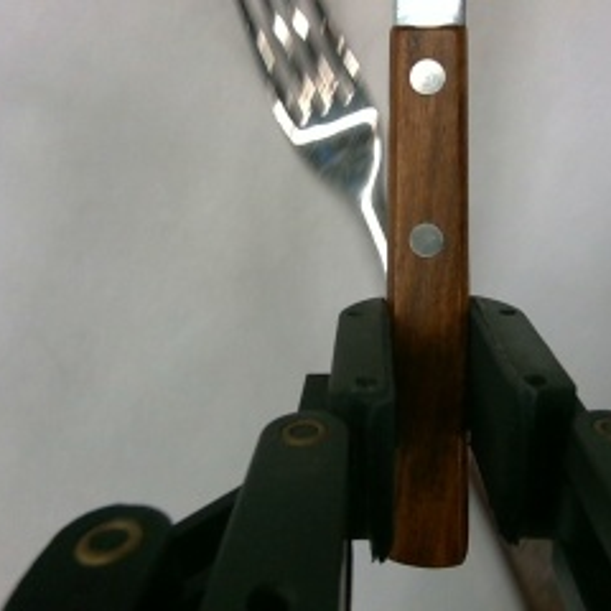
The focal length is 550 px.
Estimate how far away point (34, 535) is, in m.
0.149
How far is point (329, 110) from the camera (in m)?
0.151
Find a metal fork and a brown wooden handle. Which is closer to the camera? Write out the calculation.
Metal fork: pixel (324, 108), depth ≈ 15.1 cm
Brown wooden handle: pixel (428, 133), depth ≈ 8.2 cm
Compare the depths: 8.2 < 15.1
Closer to the camera: brown wooden handle
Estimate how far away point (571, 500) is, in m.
0.068
